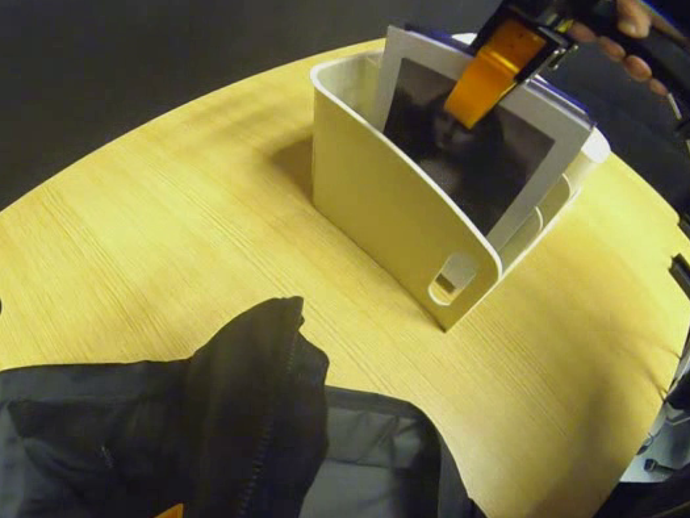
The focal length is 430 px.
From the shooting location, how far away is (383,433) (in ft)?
1.08

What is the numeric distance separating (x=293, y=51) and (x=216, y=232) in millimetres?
433

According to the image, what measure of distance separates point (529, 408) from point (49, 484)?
1.534 feet

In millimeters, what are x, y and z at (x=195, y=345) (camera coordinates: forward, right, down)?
(370, -140, 92)

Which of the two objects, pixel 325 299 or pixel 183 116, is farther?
pixel 183 116

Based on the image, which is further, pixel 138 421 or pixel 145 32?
pixel 145 32

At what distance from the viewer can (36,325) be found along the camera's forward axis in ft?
1.15

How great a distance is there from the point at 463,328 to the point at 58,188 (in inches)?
20.84

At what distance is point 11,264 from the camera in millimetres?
385

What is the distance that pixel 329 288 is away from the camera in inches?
16.97

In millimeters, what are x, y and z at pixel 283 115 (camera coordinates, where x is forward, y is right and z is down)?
(586, -71, -241)

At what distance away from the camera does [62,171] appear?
0.48 meters

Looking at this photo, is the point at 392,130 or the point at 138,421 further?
the point at 392,130

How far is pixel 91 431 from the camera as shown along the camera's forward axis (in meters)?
0.26

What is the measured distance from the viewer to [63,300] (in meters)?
0.37

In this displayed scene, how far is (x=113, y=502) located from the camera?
0.24 meters

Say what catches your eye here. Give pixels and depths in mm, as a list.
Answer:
- table (163, 249): 427 mm
- shelf (387, 211): 390 mm
- bag (84, 473): 239 mm
- book (485, 138): 303 mm

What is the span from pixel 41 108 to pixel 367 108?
0.36 metres
